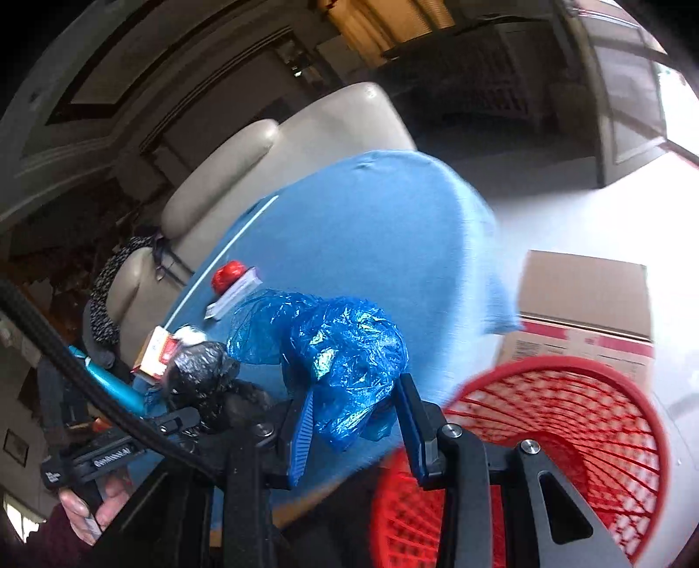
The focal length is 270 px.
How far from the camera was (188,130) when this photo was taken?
3.064 meters

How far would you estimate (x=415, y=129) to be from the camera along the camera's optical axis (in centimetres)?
210.1

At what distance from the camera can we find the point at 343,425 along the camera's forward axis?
3.79 inches

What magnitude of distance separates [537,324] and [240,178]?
85.7 centimetres

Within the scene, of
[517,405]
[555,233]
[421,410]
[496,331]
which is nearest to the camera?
[421,410]

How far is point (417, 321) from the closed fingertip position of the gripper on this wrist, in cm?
8.5

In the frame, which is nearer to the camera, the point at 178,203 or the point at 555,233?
the point at 178,203

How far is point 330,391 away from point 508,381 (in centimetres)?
16.0

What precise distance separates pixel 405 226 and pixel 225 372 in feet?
0.755

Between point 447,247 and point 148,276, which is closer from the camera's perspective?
point 447,247

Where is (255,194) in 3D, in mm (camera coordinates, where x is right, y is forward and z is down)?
(-315, 765, -365)

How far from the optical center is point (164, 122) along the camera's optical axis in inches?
108.41

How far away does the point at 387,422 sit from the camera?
11.4 cm

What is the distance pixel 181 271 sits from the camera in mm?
840

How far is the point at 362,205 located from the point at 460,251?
199 mm

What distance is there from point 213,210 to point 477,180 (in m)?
1.341

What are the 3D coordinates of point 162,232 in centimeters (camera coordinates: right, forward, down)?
(-68.2, 75.1, -26.9)

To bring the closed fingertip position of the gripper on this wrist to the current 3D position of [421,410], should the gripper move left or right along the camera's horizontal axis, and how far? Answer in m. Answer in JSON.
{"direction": "right", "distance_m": 0.022}

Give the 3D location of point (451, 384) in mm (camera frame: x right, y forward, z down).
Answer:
(66, 167, 52)

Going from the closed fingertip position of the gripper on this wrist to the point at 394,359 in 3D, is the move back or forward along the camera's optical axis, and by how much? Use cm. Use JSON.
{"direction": "back", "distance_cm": 2.1}

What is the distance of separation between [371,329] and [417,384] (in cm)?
7.8

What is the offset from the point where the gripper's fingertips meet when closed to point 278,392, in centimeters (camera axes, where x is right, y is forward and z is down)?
(-7.0, 10.2, 4.1)

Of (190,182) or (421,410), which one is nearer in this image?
(421,410)

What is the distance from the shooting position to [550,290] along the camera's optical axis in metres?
0.310

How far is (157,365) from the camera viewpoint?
0.323m

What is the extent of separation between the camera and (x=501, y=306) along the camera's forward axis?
0.826 ft

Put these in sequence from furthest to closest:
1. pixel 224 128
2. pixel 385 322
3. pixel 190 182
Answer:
pixel 224 128 → pixel 190 182 → pixel 385 322
